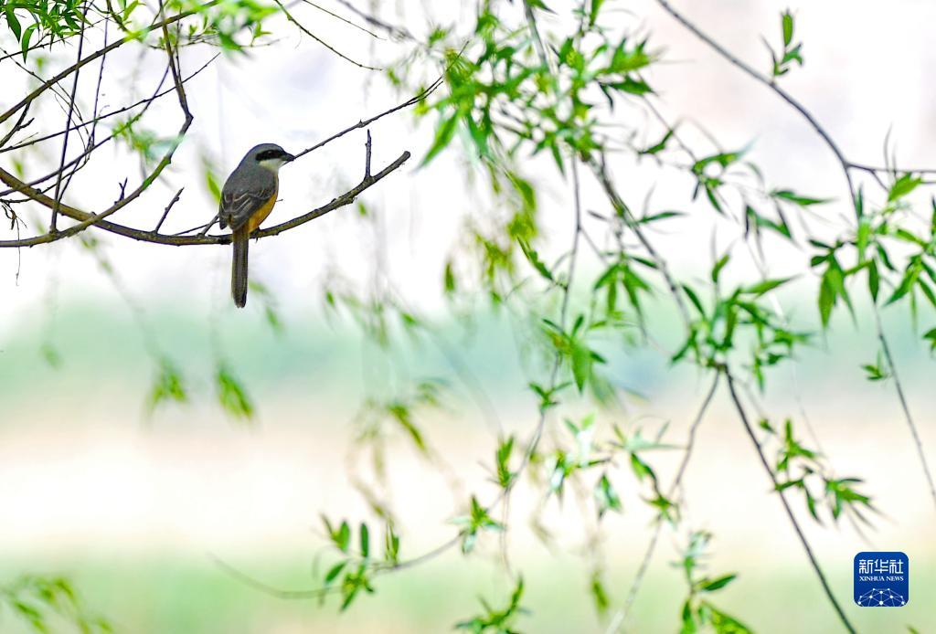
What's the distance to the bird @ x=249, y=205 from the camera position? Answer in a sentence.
The distance between the lens and the bird @ x=249, y=205 is 1.98 metres.
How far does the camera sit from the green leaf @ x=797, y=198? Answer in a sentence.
The green leaf @ x=797, y=198 appears at a camera distance of 1.61 metres.
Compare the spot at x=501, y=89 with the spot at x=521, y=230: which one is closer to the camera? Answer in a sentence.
Comparing how far the spot at x=501, y=89 and the spot at x=521, y=230 are from the camera, the nearer is the spot at x=501, y=89.
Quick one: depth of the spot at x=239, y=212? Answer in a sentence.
From where the picture was taken, the spot at x=239, y=212 is about 1.97 metres away.
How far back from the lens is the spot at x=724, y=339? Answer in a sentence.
Looking through the camera, the spot at x=724, y=339 is about 1.59 metres away.
